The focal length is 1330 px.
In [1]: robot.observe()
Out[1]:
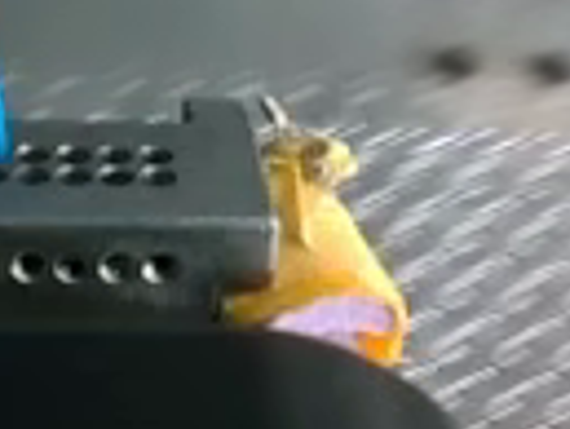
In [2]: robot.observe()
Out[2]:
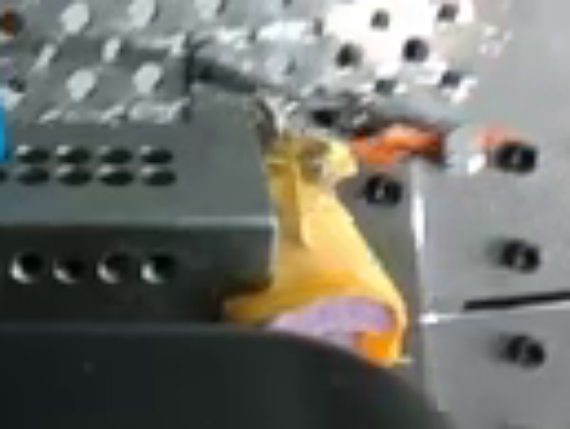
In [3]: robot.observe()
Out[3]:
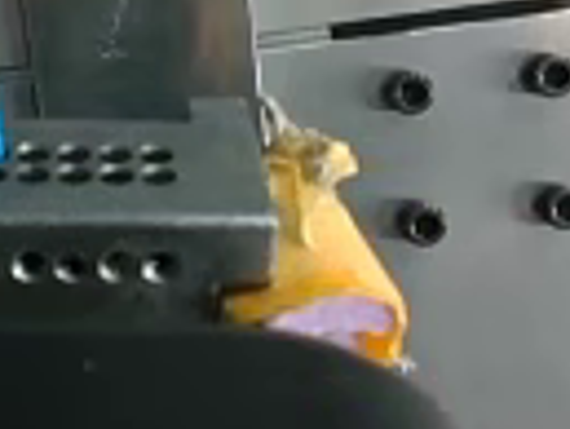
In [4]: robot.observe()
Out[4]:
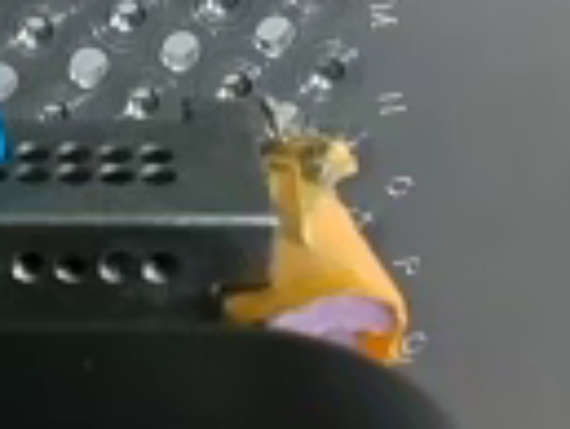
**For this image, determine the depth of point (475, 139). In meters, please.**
0.330

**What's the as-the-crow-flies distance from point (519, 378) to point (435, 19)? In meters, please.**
0.100

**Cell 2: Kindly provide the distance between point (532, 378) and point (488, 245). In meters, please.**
0.046

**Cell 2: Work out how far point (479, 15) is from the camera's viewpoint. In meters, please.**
0.426

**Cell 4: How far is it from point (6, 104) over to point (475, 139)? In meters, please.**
0.112

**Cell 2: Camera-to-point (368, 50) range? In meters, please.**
0.419

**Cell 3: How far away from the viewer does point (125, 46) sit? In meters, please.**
0.313

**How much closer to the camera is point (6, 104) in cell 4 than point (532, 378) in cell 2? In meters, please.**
0.144

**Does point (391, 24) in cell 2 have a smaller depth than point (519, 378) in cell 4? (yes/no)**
no

